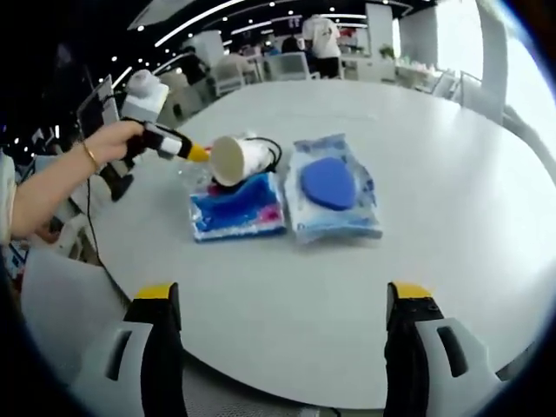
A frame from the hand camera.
Q1. Give me the range from the camera to point (257, 224). [mm] Use a full sentence.
A1. The depth of point (257, 224) is 232 mm.

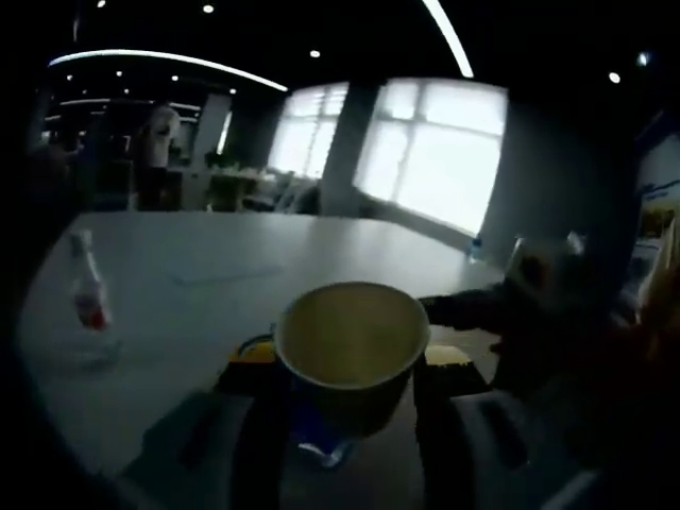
Q2. Give me the range from the camera to point (406, 330). [mm] Use a full sentence.
A2. The depth of point (406, 330) is 108 mm.

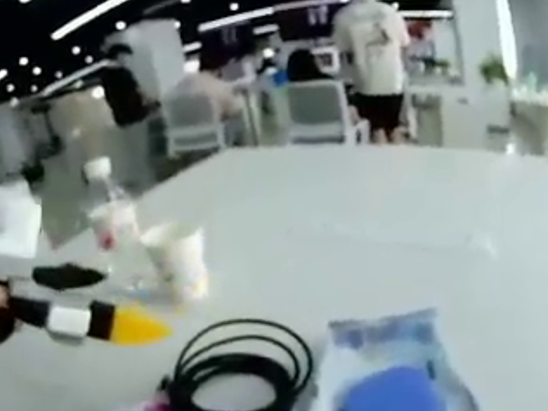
Q3. Give me the range from the camera to point (78, 30). [mm] Use a full sentence.
A3. The depth of point (78, 30) is 4049 mm.

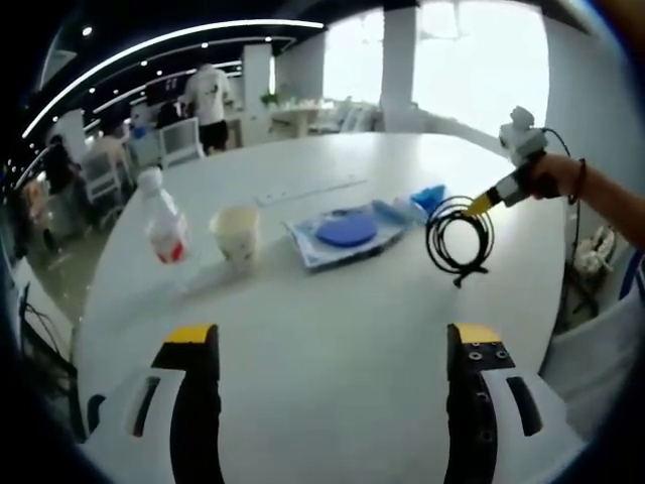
Q4. Give me the range from the camera to point (368, 411). [mm] Use a full sentence.
A4. The depth of point (368, 411) is 151 mm.

